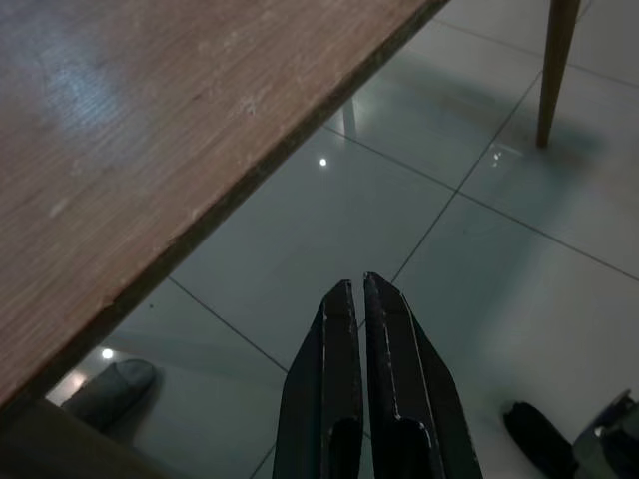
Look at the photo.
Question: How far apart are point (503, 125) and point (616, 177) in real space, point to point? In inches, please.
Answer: 10.7 in.

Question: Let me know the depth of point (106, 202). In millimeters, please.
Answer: 161 mm.

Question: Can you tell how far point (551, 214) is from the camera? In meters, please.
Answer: 0.870 m.

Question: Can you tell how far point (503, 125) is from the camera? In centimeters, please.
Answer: 98.6 cm.

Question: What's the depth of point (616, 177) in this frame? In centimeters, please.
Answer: 89.2 cm.

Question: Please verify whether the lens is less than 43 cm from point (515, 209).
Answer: No.

